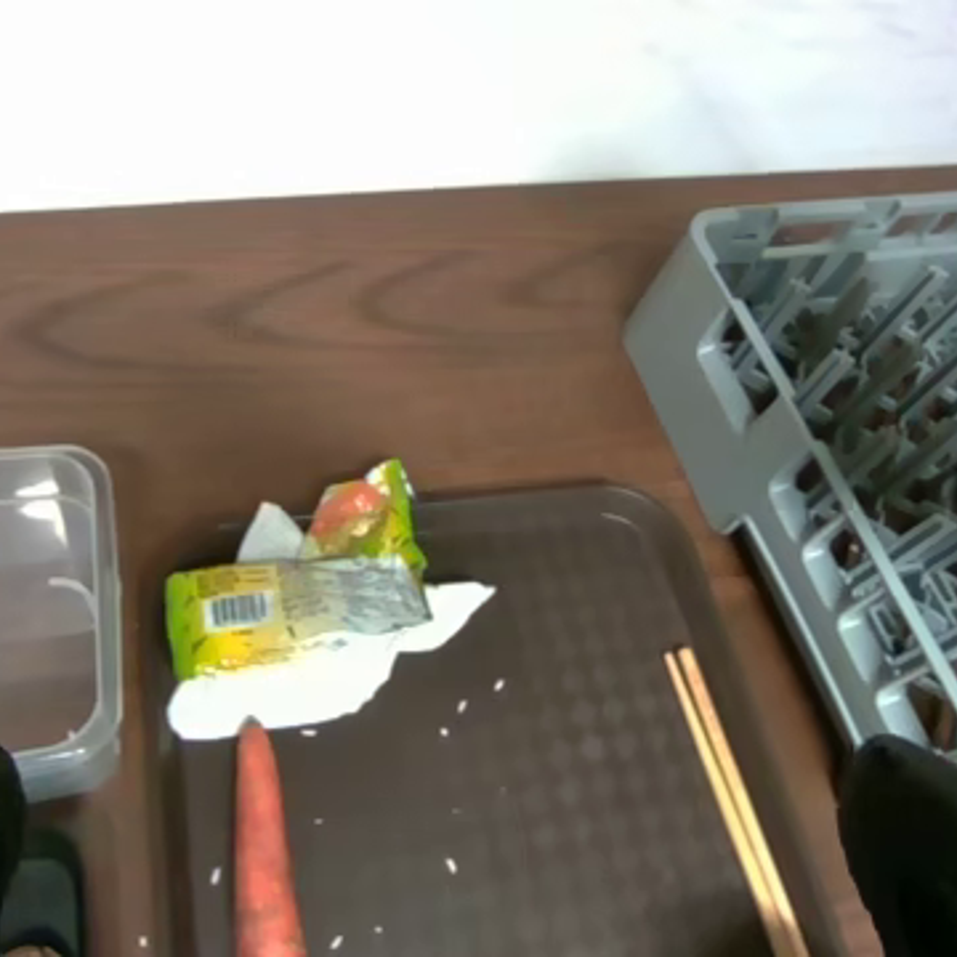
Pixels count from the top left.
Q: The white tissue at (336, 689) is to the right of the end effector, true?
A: no
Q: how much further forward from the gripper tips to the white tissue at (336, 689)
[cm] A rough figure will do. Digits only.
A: 26
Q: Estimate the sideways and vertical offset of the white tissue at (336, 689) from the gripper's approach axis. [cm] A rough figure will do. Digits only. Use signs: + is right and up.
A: [-5, -20]
